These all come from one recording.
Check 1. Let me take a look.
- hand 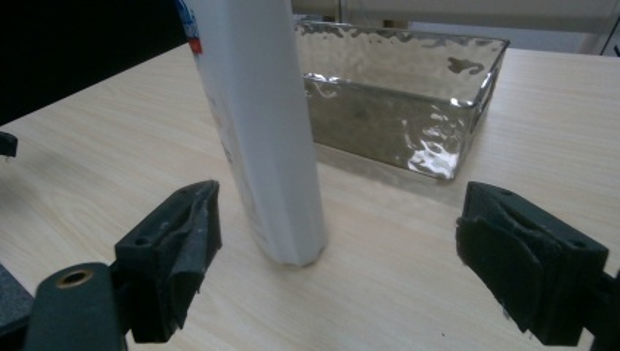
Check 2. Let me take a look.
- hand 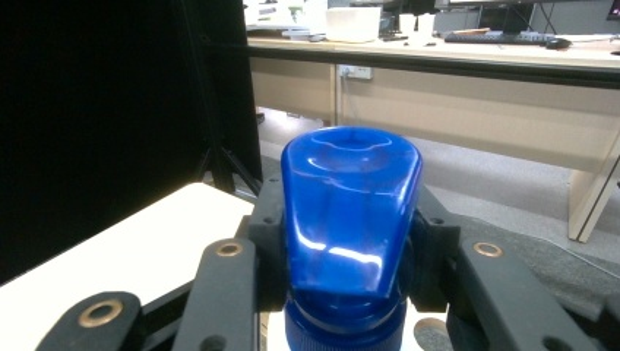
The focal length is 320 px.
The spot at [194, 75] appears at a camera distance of 140.7 centimetres.
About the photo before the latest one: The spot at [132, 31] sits 126.4 centimetres from the camera.
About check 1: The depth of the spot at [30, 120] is 47.0 centimetres.
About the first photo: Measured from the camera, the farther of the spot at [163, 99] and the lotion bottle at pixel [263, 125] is the spot at [163, 99].
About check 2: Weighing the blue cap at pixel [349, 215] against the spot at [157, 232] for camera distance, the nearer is the blue cap at pixel [349, 215].
